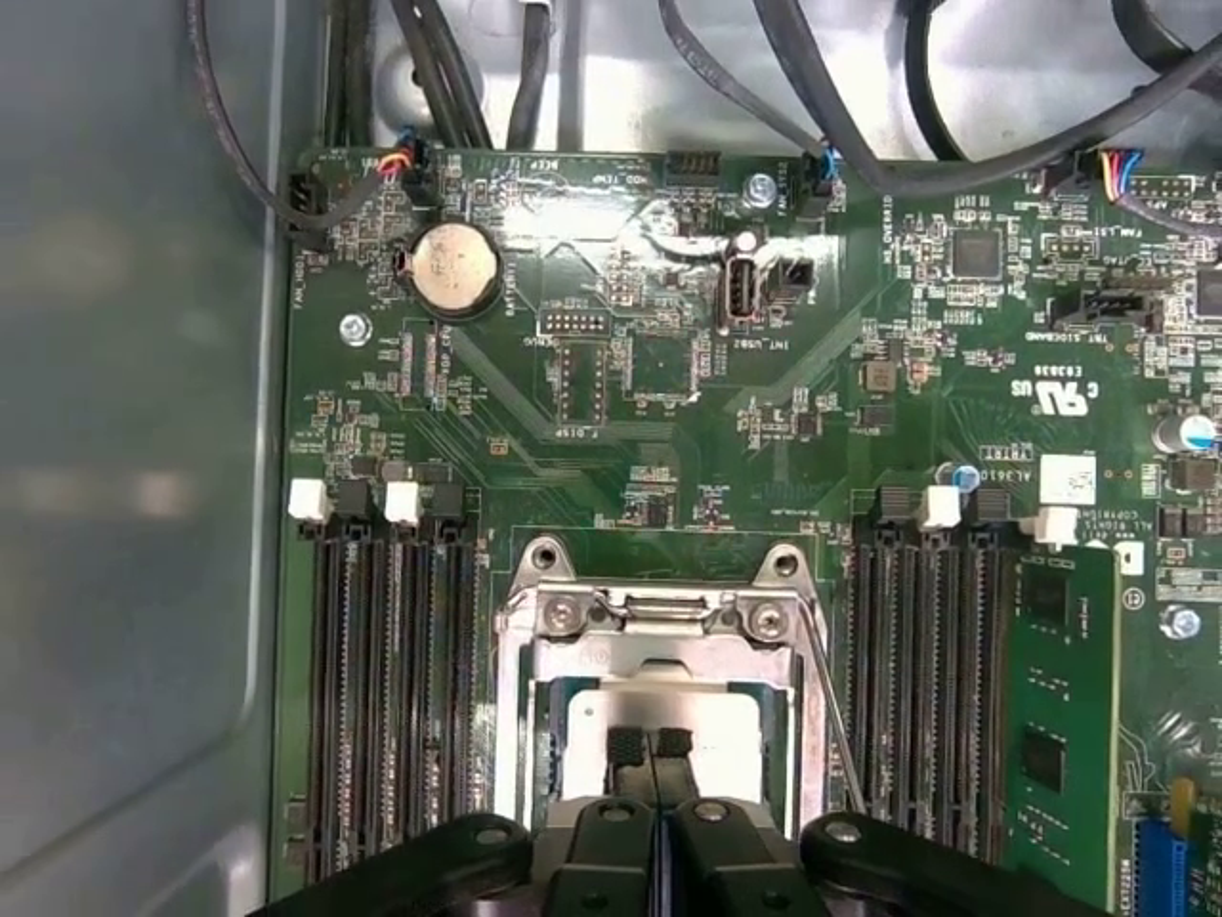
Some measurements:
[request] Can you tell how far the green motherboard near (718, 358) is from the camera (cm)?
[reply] ~17.8 cm
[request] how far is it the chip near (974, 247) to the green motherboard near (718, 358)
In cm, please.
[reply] ~6.6 cm
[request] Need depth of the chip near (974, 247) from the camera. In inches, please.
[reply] ~7.0 in
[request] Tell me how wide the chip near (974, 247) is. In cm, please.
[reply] ~1.2 cm
